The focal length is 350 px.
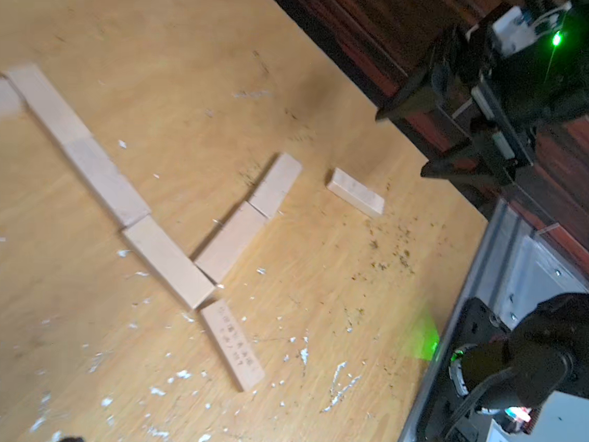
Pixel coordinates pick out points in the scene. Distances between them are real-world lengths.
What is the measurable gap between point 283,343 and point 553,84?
0.907ft

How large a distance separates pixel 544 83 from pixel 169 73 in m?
0.351

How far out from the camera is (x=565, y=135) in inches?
20.81

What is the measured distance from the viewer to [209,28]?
18.77 inches

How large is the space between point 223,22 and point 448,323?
0.471 m

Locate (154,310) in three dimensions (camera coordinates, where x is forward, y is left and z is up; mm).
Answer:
(283, 121, -72)

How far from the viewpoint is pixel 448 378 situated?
1.300 feet

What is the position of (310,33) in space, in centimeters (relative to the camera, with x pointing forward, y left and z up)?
(61.8, -2.1, 28.6)

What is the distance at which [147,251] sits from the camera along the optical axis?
291 mm

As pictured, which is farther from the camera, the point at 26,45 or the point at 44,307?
the point at 26,45

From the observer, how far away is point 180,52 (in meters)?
0.432

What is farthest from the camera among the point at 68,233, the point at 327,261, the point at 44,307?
the point at 327,261

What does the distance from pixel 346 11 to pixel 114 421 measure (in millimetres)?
601

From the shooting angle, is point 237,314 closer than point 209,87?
Yes

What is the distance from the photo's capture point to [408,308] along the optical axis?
1.402 feet

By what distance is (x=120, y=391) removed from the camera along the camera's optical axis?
24.4cm

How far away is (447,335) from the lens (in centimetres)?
43.8

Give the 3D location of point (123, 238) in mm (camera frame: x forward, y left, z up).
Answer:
(296, 154, -15)

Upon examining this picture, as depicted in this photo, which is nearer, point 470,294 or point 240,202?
point 240,202

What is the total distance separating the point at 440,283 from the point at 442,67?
26.1 cm

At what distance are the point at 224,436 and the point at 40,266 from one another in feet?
0.648

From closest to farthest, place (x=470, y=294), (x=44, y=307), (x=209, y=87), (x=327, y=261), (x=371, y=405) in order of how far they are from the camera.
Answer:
1. (x=44, y=307)
2. (x=371, y=405)
3. (x=327, y=261)
4. (x=209, y=87)
5. (x=470, y=294)

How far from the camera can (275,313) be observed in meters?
0.340
